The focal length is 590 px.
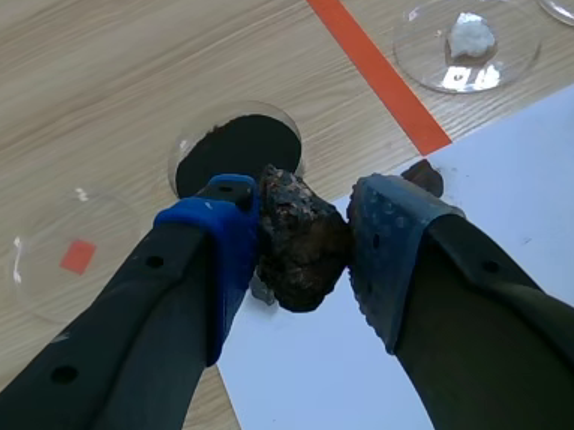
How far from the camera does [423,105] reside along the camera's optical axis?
0.374m

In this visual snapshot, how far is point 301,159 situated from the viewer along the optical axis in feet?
1.219

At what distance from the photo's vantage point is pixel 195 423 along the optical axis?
11.82 inches

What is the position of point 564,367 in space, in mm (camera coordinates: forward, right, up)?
(80, 36, -20)

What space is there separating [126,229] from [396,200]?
0.273 meters

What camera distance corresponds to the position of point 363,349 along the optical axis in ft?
0.995

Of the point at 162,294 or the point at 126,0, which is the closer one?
the point at 162,294

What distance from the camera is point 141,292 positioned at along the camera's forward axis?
0.302 ft

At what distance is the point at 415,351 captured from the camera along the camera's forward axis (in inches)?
4.88

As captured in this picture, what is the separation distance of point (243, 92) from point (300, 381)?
206 mm

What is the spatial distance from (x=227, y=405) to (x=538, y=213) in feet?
0.636

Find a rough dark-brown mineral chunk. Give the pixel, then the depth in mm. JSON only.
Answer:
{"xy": [300, 240], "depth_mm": 142}

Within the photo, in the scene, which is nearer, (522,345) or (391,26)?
(522,345)

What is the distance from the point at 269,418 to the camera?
0.964ft

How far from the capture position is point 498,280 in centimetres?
10.0

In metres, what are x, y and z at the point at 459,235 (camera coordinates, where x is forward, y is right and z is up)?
(0.113, 0.032, -0.004)

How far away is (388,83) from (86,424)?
0.351m

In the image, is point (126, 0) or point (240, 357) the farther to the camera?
point (126, 0)
